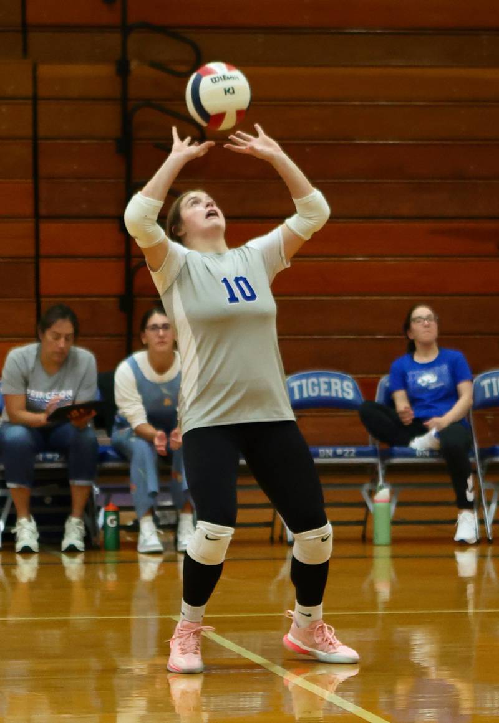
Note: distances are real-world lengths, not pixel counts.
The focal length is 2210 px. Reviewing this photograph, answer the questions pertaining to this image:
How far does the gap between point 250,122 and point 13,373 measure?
6.42m

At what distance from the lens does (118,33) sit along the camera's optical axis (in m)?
19.0

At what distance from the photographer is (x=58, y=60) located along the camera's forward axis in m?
19.0

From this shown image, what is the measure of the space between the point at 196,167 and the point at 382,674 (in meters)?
12.8

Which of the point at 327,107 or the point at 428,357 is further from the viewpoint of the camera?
the point at 327,107

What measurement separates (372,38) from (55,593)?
10.2 meters

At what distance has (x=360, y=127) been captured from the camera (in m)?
19.5

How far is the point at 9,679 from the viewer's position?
6820mm

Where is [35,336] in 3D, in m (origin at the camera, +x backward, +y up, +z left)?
(-18.87, 0.21, 1.83)

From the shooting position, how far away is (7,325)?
1895 centimetres

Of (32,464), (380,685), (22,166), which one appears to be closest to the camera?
(380,685)

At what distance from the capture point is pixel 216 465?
7.11 meters

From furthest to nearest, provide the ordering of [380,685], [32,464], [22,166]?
[22,166]
[32,464]
[380,685]

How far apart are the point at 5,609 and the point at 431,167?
11.0m

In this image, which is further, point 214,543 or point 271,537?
point 271,537

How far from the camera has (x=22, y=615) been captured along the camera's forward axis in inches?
358

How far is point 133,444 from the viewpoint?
13523 mm

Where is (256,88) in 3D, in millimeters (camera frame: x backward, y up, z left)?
(-19219, 2376, -62)

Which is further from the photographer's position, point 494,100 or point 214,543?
point 494,100

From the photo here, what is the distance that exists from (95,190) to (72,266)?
2.26 ft

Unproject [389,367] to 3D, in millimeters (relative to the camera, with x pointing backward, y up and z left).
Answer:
(-19750, -56, -1252)

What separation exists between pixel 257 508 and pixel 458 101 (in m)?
5.69

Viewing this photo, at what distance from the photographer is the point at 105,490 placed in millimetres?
15086
